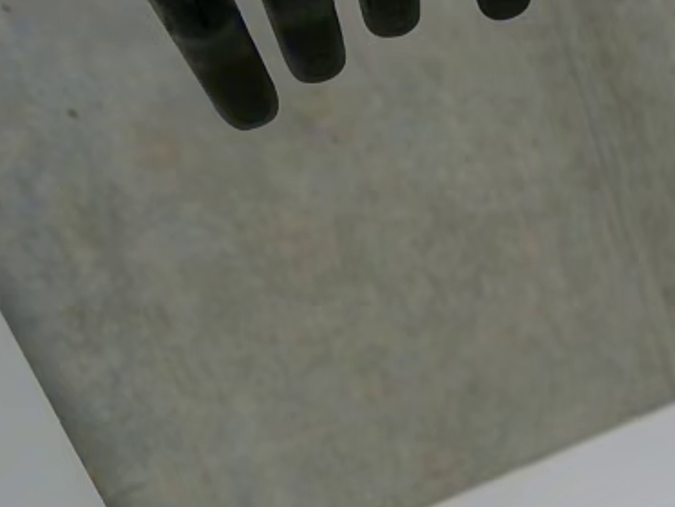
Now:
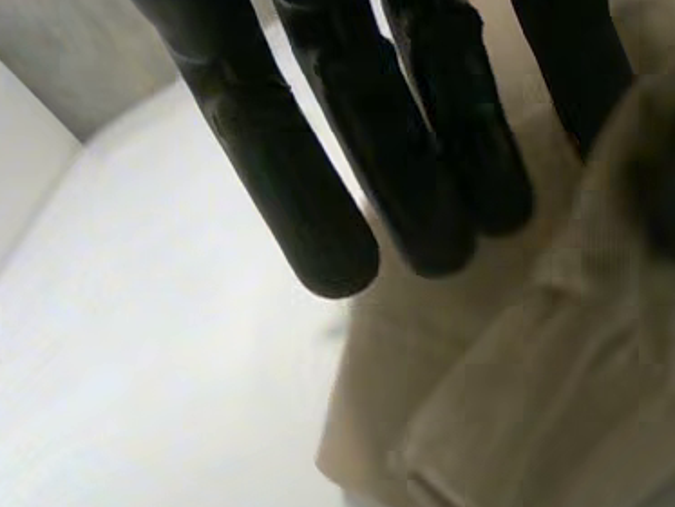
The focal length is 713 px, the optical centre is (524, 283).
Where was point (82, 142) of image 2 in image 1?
out of view
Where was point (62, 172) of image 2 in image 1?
out of view
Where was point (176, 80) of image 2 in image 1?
out of view
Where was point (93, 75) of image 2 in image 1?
out of view
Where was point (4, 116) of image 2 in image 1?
out of view
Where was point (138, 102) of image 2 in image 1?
out of view
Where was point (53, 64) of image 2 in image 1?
out of view
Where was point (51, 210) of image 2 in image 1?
out of view
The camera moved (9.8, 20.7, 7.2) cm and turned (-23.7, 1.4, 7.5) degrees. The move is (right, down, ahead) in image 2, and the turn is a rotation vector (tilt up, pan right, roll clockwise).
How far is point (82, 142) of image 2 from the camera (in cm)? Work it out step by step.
Match in image 1: out of view, so can't triangulate
Estimated depth ≈ 67.8 cm
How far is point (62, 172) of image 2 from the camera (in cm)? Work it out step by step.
Match in image 1: out of view, so can't triangulate
Estimated depth ≈ 61.4 cm
